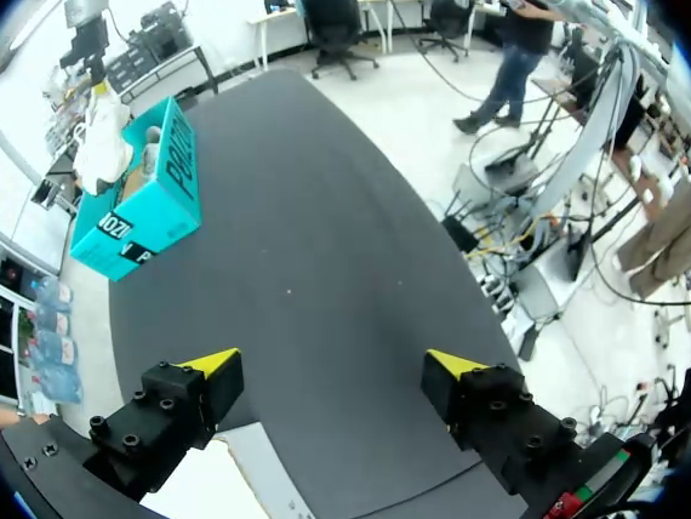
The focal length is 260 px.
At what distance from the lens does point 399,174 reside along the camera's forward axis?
46.2 cm

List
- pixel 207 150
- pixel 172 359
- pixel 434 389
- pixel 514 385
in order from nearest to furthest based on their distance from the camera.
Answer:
pixel 514 385
pixel 434 389
pixel 172 359
pixel 207 150

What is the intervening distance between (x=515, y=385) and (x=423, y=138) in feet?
5.86

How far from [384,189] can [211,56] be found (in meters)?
3.08

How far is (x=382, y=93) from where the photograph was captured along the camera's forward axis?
181.8 cm

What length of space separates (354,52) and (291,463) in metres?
3.33

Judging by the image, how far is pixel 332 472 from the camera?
27.0cm

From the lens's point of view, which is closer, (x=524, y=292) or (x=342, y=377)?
(x=342, y=377)

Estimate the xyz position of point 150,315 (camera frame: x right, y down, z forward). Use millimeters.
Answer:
(-378, 112, 385)

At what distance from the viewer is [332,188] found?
460 mm

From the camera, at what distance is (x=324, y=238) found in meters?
0.42

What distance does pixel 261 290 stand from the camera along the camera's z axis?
391 millimetres

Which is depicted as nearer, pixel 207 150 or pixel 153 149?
pixel 153 149

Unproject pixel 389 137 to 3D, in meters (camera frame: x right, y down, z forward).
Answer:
(0.305, -0.820, 1.575)

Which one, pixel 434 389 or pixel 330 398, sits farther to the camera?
pixel 330 398

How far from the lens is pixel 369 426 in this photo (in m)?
0.30

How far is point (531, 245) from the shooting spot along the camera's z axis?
3.006 ft

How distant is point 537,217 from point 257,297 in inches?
42.64

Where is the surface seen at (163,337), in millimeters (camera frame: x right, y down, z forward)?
(-332, 145, 366)

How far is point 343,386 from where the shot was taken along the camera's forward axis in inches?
12.77

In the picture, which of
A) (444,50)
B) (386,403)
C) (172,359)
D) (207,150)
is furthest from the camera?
(444,50)

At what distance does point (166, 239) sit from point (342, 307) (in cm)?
37.5

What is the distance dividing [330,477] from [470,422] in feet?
1.10
